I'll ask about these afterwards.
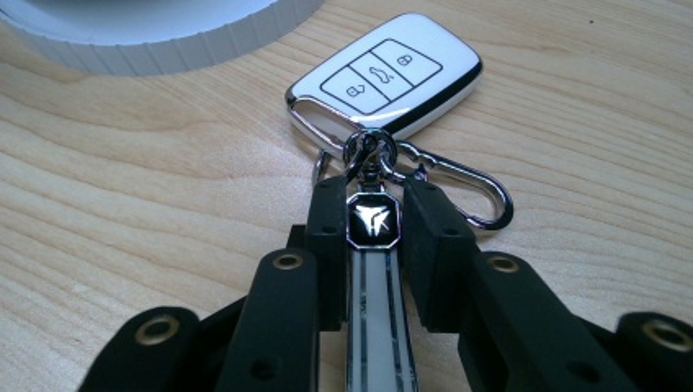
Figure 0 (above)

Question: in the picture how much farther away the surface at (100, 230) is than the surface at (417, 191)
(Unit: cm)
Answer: 2.7 cm.

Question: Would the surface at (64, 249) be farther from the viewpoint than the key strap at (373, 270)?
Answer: Yes.

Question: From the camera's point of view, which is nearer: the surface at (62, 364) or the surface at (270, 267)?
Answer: The surface at (270, 267).

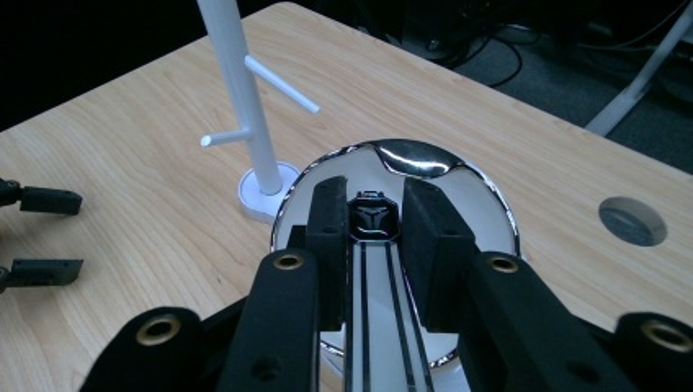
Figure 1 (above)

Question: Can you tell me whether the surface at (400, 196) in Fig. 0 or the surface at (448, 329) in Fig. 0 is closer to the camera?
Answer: The surface at (448, 329) in Fig. 0.

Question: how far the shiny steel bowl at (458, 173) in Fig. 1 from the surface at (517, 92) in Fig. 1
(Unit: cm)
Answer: 140.2 cm.

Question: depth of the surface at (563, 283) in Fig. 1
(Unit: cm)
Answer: 26.1 cm.

